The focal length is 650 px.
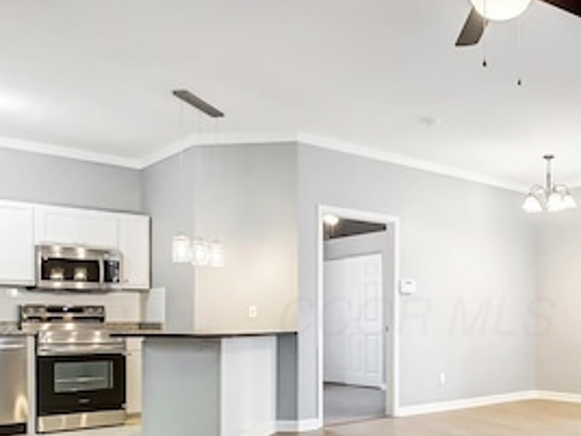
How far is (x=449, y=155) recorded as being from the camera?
7008mm

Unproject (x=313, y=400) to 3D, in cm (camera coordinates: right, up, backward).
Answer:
(23, -176, -616)

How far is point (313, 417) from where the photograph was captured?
611 centimetres

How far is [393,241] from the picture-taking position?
698 cm

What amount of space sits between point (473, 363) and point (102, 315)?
420 cm

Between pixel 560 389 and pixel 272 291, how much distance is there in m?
4.11

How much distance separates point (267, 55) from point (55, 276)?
3566 mm

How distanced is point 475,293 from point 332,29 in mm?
4401

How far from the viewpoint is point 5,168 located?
7165mm

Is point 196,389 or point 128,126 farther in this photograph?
point 128,126

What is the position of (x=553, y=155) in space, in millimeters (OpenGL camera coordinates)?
(2842, 686, -6779)

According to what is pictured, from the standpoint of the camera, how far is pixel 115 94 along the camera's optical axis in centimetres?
569

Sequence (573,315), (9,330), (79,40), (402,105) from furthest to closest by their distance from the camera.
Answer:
(573,315), (9,330), (402,105), (79,40)

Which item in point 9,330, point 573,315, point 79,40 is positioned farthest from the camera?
point 573,315

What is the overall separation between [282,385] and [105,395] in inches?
69.1

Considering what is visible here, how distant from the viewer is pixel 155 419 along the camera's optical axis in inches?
204

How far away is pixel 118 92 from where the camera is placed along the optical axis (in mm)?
5641

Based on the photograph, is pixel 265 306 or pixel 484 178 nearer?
pixel 265 306

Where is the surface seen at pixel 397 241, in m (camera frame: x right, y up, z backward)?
(1.17, -0.26, -6.96)

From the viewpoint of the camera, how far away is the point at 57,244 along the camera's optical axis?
710 centimetres

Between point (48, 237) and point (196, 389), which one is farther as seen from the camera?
point (48, 237)

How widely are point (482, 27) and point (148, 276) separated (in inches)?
207

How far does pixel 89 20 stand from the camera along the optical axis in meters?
4.38
